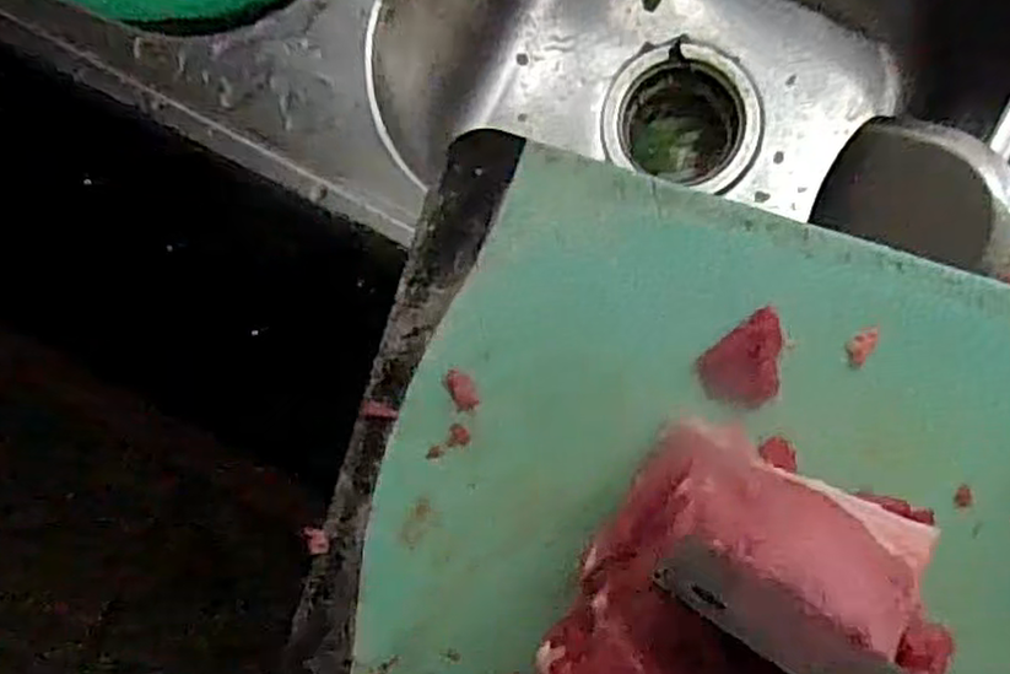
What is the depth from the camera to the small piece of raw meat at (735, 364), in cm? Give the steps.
Edges: (759, 308), (758, 408)
True size across the line of sight ~ 4.4 cm
Apparent size = sqrt((759 - 758)**2 + (408 - 308)**2) = 100 px
Focal length ~ 840 px
Depth = focal length * true size / apparent size = 840 * 4.4 / 100 = 37.0 cm
